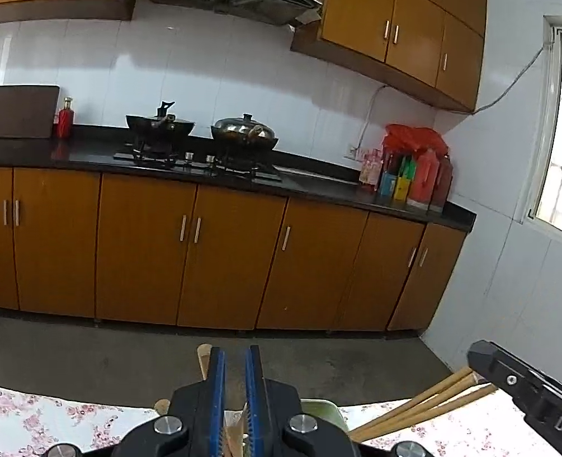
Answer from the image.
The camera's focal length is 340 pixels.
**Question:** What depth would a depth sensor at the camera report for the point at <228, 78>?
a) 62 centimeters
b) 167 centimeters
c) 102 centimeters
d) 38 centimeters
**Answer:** b)

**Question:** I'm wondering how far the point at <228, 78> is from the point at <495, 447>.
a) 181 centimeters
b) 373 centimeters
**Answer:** a)

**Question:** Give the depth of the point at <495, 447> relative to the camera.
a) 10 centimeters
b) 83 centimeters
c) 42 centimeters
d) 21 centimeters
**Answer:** c)

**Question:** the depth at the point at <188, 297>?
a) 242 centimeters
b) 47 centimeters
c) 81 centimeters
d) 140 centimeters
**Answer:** d)

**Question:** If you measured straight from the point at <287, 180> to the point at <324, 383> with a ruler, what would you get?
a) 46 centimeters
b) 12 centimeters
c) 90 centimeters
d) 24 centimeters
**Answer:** c)

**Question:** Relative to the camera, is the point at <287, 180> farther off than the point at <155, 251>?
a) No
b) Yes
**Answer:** b)

